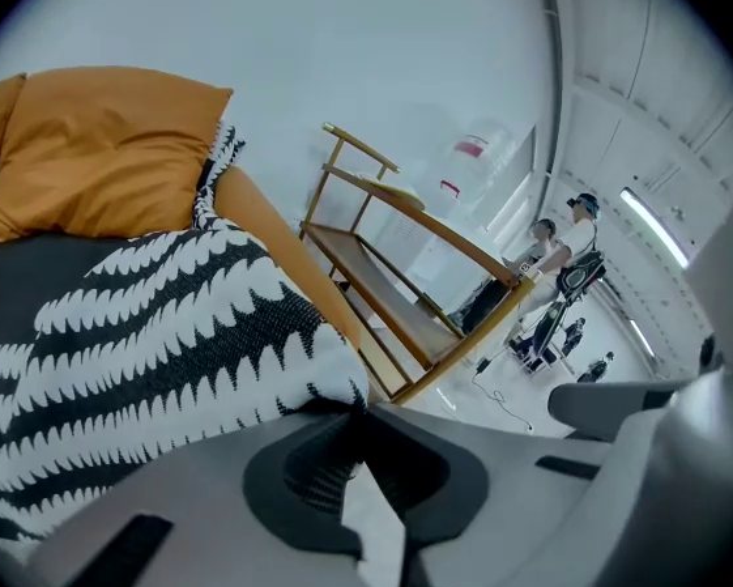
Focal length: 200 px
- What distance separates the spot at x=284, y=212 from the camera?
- Approx. 70.2 cm
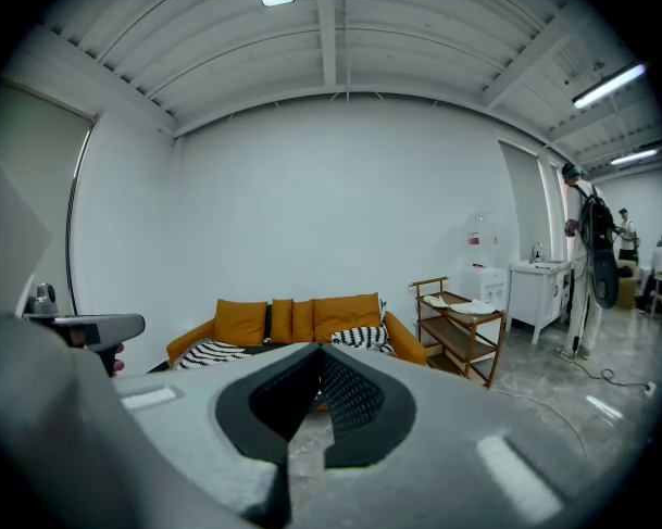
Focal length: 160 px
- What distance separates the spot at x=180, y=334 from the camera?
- Approx. 137.4 cm
